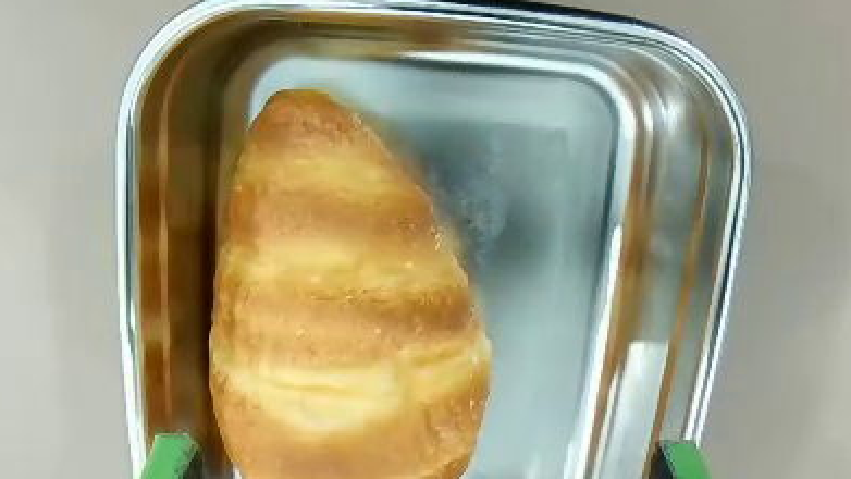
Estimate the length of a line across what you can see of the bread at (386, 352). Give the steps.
Physical size ≈ 6.6 cm
Endpoints: (211, 345), (489, 357)
Apparent size = √((489 - 211)² + (357 - 345)²) = 278 px
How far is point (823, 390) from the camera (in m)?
0.225
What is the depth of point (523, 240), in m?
0.209
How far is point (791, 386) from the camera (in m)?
0.224
